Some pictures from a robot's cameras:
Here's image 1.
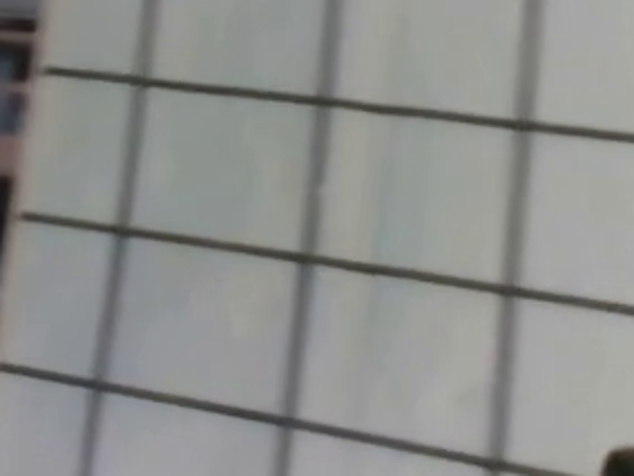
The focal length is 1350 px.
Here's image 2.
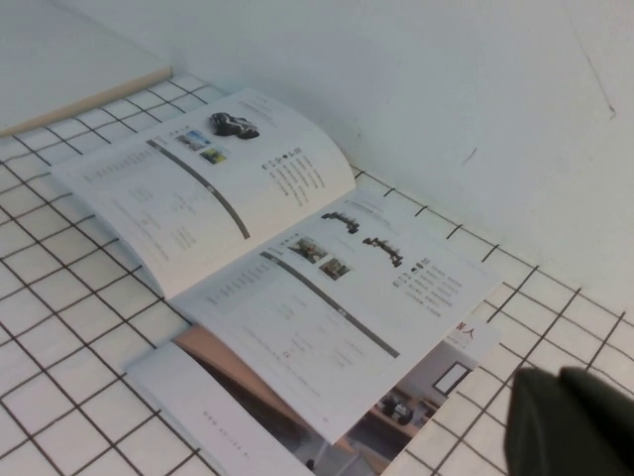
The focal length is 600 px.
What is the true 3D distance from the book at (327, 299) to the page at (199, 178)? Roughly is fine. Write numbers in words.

nineteen centimetres

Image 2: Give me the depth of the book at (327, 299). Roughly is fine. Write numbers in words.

fifty-nine centimetres

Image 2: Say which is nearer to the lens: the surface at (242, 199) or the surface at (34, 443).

the surface at (34, 443)

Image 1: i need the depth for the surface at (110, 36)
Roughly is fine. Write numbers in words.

thirty-six centimetres

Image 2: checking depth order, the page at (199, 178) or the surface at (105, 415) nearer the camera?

the surface at (105, 415)

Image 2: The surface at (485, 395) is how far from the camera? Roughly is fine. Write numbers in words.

fifty-four centimetres

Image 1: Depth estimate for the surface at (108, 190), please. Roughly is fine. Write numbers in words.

thirty-five centimetres

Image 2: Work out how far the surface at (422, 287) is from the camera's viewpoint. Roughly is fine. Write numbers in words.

sixty-three centimetres

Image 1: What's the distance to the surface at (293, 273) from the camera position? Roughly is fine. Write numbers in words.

thirty-four centimetres

